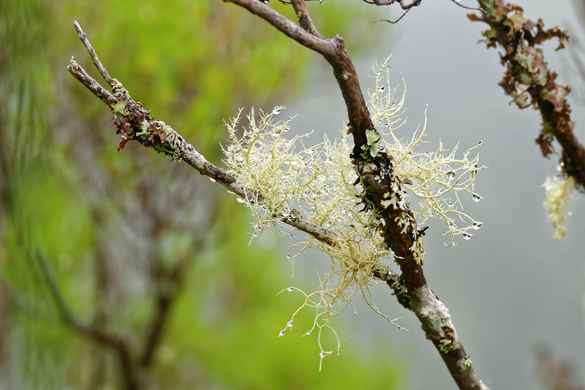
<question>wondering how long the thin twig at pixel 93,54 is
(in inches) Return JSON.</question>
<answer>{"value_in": 1}</answer>
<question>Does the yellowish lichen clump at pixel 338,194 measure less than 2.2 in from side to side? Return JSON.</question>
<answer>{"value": false}</answer>
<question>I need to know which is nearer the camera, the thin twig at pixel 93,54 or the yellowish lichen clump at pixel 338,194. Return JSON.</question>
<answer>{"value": "thin twig"}</answer>
